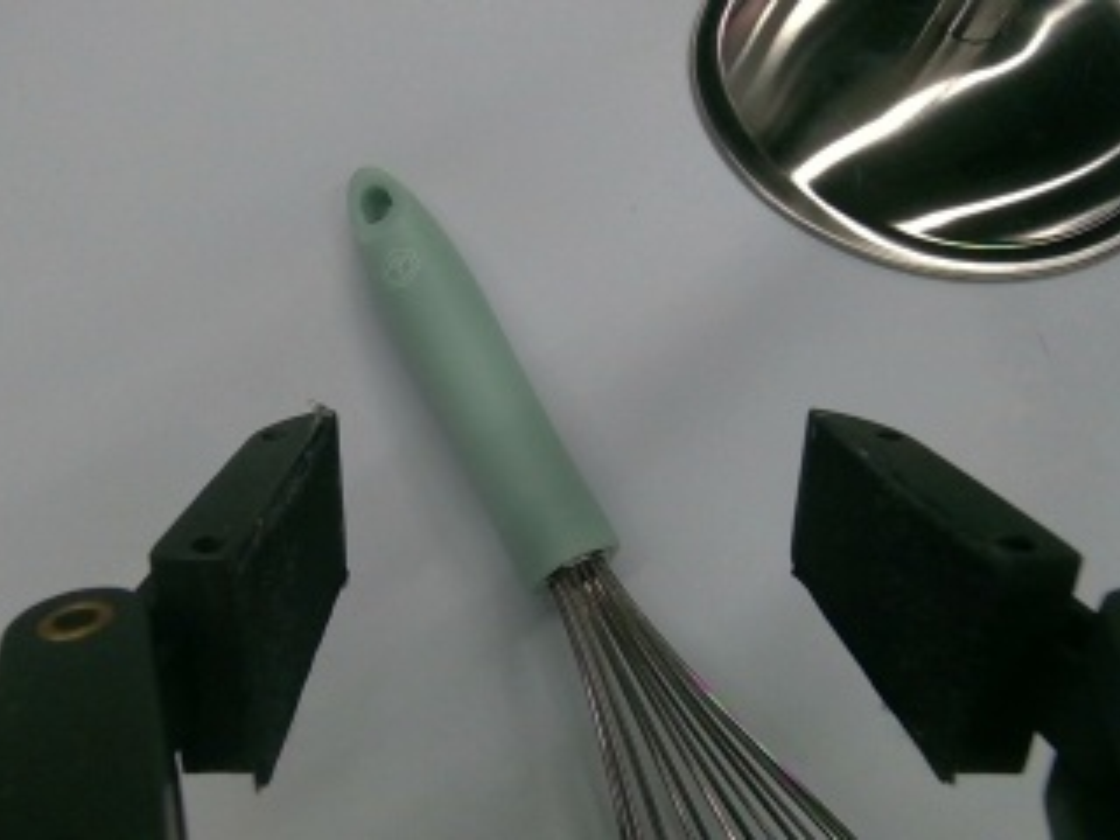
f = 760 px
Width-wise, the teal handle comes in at 2.3 cm.
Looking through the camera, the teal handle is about 17.9 cm away.
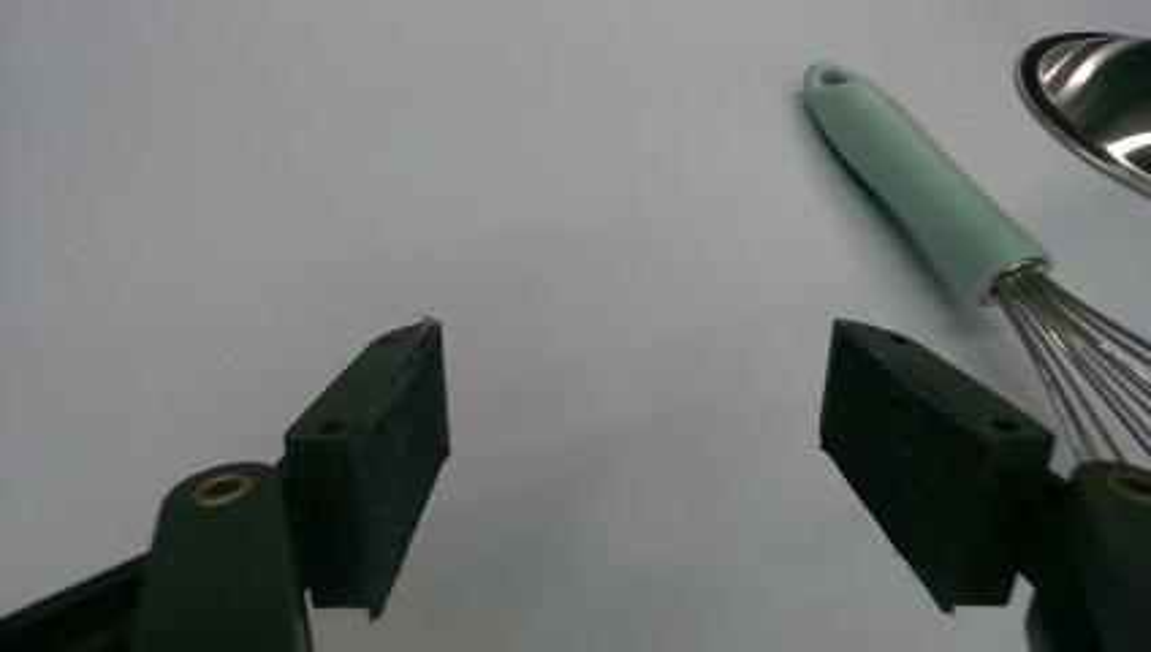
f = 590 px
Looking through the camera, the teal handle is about 16.8 cm away.
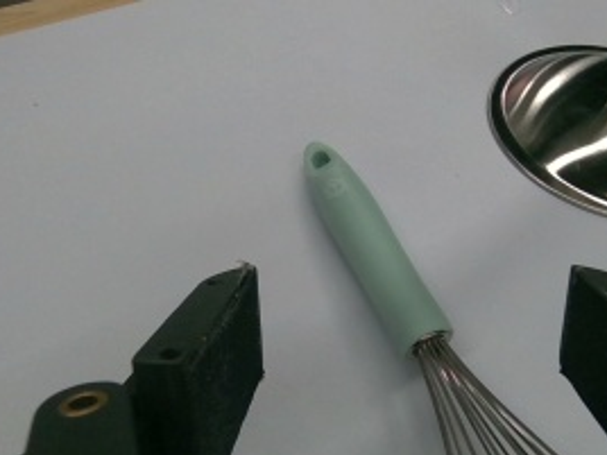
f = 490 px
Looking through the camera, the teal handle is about 20.7 cm away.
